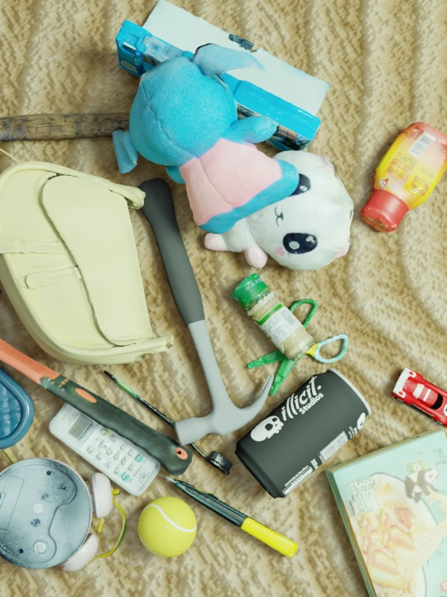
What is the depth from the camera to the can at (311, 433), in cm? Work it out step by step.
Edges: (252, 475), (354, 386)
True size parallel to the image plane ≈ 15.3 cm
Size in the image = sqrt((354 - 252)^2 + (475 - 386)^2) = 135 px
Focal length ≈ 760 px
Distance from the camera = focal length * true size / size in the image = 760 * 15.3 / 135 = 86.1 cm
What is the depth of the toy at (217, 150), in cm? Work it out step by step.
Edges: (168, 60), (225, 232)
True size parallel to the image plane ≈ 19.5 cm
Size in the image = sqrt((225 - 168)^2 + (232 - 60)^2) = 181 px
Distance from the camera = focal length * true size / size in the image = 760 * 19.5 / 181 = 81.9 cm
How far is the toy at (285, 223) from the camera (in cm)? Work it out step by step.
Edges: (204, 236), (350, 236)
True size parallel to the image plane ≈ 17.0 cm
Size in the image = 350 - 204 = 146 px
Distance from the camera = focal length * true size / size in the image = 760 * 17.0 / 146 = 88.5 cm
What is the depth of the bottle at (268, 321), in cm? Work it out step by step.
Edges: (240, 282), (305, 353)
True size parallel to the image plane ≈ 11.2 cm
Size in the image = sqrt((305 - 240)^2 + (353 - 282)^2) = 96 px
Distance from the camera = focal length * true size / size in the image = 760 * 11.2 / 96 = 88.7 cm
